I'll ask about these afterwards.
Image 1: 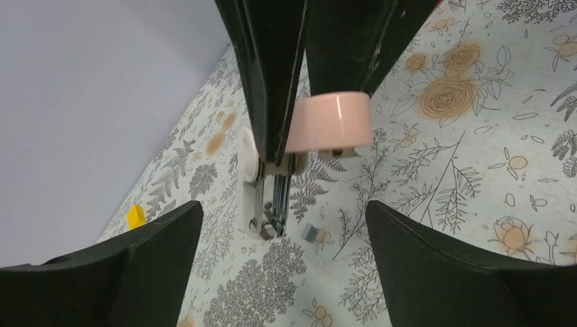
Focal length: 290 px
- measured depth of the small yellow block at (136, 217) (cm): 46.7
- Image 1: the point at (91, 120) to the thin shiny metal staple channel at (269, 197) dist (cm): 49.4
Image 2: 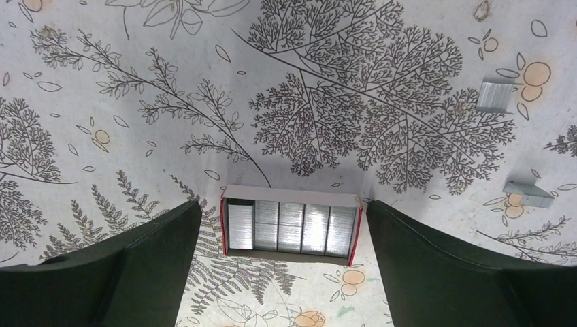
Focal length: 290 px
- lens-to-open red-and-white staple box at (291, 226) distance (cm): 15.2
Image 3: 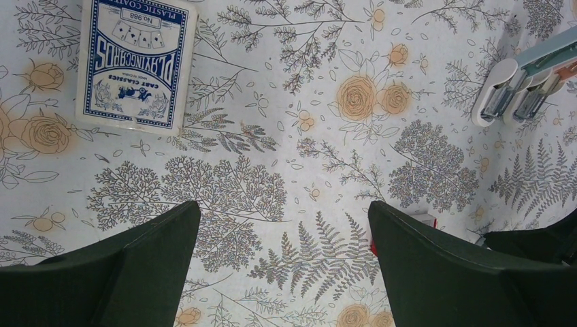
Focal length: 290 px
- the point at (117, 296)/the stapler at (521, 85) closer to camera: point at (117, 296)
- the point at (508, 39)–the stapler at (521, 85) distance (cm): 5.0
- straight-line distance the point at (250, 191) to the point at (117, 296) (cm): 17.8
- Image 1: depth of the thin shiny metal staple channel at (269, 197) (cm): 14.2
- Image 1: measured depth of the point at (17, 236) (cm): 48.4
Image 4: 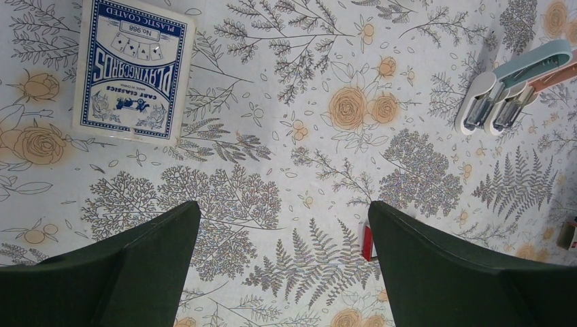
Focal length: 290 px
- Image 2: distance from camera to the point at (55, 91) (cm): 14.0
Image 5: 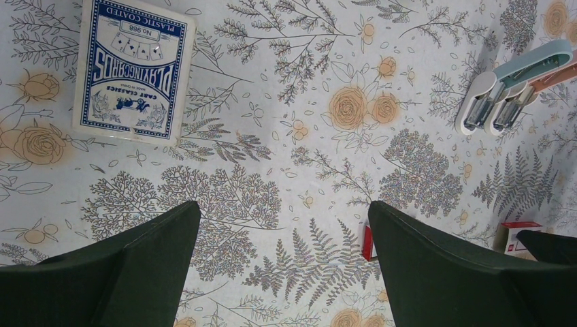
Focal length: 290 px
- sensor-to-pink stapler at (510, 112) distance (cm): 32.2
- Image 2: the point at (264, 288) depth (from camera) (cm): 17.8
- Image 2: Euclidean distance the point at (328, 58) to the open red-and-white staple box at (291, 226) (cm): 8.3
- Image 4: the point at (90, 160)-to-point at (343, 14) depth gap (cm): 4.0
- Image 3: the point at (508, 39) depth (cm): 29.5
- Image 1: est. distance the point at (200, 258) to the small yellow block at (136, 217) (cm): 19.6
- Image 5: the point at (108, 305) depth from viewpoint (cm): 7.3
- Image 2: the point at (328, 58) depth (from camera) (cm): 12.6
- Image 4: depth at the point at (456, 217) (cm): 35.2
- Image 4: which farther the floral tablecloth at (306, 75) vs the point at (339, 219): point at (339, 219)
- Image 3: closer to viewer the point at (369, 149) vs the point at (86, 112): point at (86, 112)
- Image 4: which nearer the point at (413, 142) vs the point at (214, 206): point at (214, 206)
